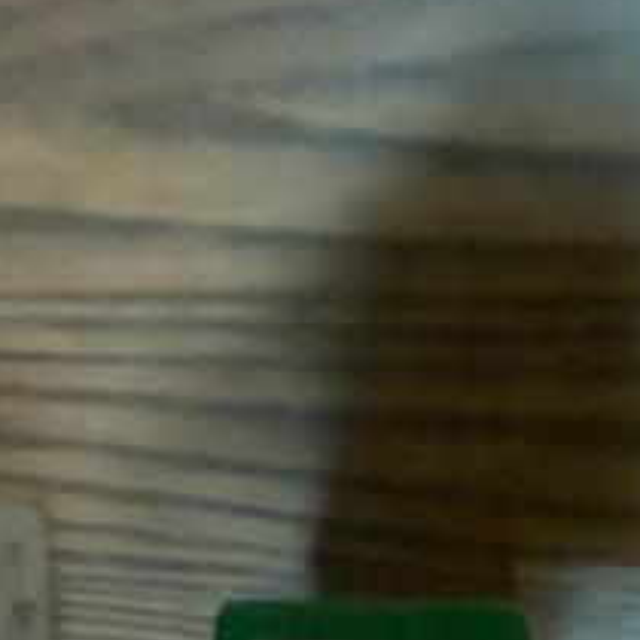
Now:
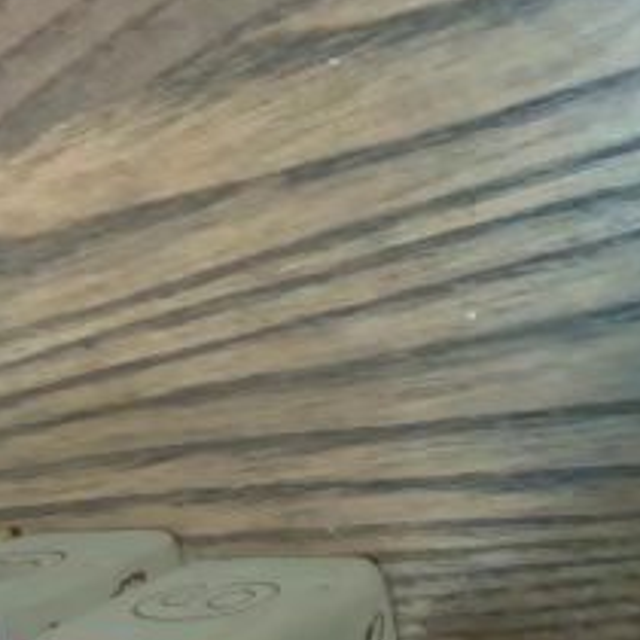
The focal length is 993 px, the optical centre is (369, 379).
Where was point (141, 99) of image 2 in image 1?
[88, 117]
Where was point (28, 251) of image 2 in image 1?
out of view
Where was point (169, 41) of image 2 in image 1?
[129, 74]
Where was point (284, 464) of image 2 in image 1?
[164, 477]
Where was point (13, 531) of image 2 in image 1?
out of view
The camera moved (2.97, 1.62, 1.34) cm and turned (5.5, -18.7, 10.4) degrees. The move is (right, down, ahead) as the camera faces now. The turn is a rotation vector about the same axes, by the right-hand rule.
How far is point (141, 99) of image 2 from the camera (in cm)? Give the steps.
In image 1: (88, 117)
Lens distortion: small
With the camera's turn undone = (88, 117) rotated by (-5.5, 18.7, -10.4) degrees = (388, 249)
Parallax in x = 388 − 141 = 247 px
Pixels from centre = 388 − 369 = 19 px
Depth = (focal length × move right − pixels from centre × move ahead) / parallax = (993 × 2.97 − 19 × 1.34) / 247 = (2949.21 − 25.46) / 247 = 2923.75 / 247 = 11.8 cm
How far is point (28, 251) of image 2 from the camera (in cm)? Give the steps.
In image 1: out of view, so can't triangulate
Depth by eye ≈ 13.3 cm
